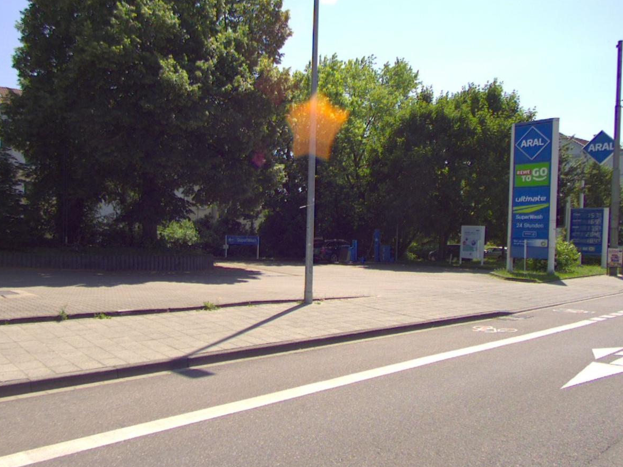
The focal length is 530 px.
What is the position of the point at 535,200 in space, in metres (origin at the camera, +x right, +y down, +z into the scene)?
(10.07, -1.43, 25.86)

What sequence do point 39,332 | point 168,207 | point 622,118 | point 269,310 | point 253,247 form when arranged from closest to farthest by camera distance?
point 39,332
point 269,310
point 168,207
point 622,118
point 253,247

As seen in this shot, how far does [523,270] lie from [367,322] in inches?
727

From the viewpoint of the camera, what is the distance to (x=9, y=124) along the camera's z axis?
22.7 meters

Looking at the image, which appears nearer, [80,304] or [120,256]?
[80,304]

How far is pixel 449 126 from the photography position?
32.9 meters

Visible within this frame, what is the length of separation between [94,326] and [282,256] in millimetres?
31361

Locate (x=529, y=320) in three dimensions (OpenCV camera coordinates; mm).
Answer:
(4705, 1843, 12349)

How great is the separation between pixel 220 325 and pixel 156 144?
16.4 metres

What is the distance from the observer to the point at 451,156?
3213 centimetres

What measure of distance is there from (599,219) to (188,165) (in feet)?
79.3

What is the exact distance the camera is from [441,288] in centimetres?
1717

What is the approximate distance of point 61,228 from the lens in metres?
30.3

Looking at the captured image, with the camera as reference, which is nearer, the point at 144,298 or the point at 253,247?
the point at 144,298

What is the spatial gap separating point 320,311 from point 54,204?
2468 cm

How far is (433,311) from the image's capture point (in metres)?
12.1

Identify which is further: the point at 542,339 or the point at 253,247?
the point at 253,247

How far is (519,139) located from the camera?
2642 centimetres

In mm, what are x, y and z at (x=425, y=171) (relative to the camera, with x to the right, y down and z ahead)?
(6881, -3680, 34047)

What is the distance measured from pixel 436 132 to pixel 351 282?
16394mm

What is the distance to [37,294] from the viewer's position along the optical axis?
11227 mm

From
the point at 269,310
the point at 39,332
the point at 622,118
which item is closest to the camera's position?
the point at 39,332

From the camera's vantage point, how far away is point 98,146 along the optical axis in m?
18.6
